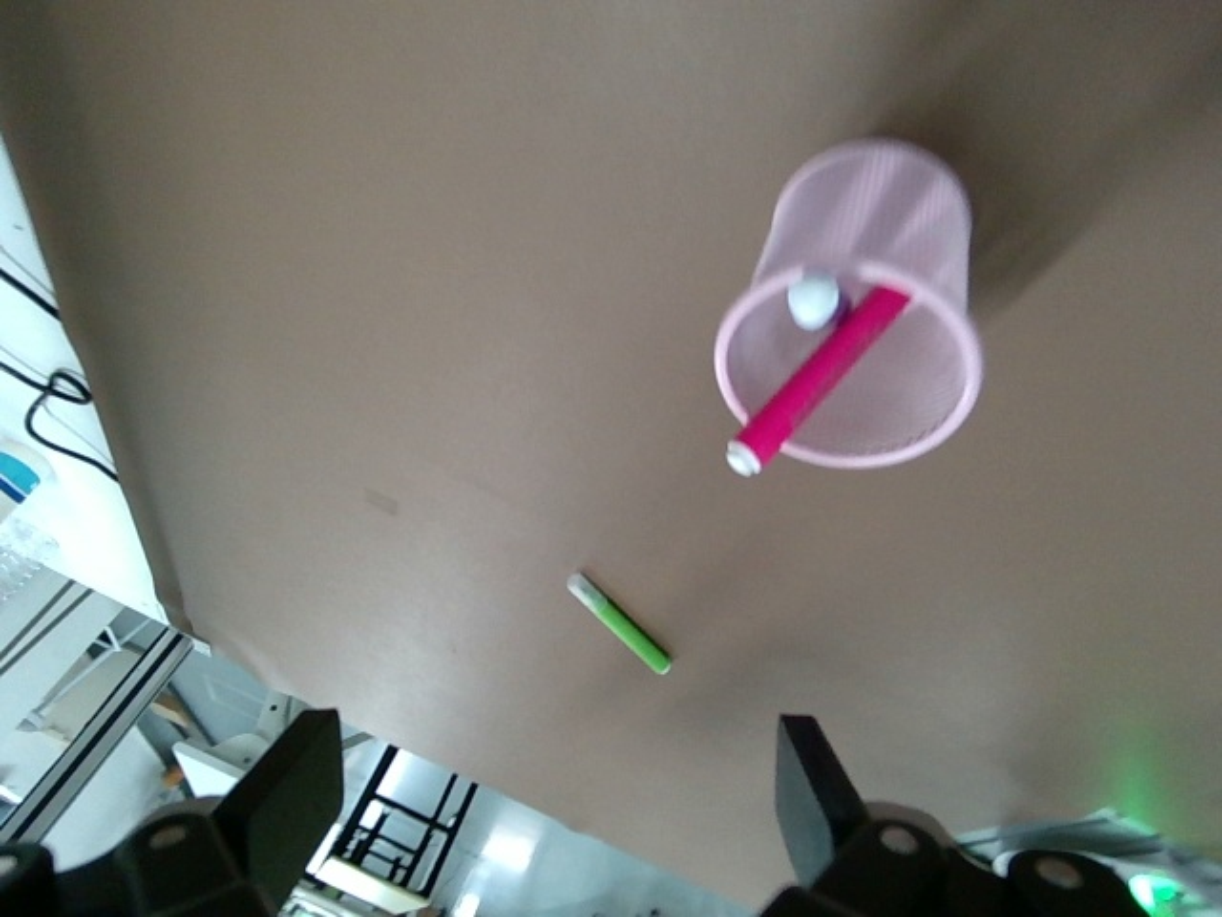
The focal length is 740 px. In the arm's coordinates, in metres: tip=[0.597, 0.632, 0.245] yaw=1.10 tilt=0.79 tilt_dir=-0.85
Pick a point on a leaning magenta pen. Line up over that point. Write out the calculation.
Leaning magenta pen: pixel (823, 379)
Going straight down, the gripper lands at: (727, 335)
Offset right in the picture ~ 0.035 m
Offset up in the picture ~ -0.011 m
Picture right, in the arm's axes = (cos(yaw), sin(yaw)) = (cos(1.10), sin(1.10)) = (0.454, 0.891)
Picture up, in the arm's axes = (-sin(yaw), cos(yaw)) = (-0.891, 0.454)
Move = offset right * picture right + offset up * picture up = 0.035 * (0.454, 0.891) + (-0.011) * (-0.891, 0.454) = (0.026, 0.026) m
Target = tip + move = (0.597, 0.632) + (0.026, 0.026) = (0.623, 0.658) m
Distance to move = sqrt(0.026**2 + 0.026**2) = 0.037 m
Lined up to begin with (within 0.02 m)? 0.037 >= 0.02, so no
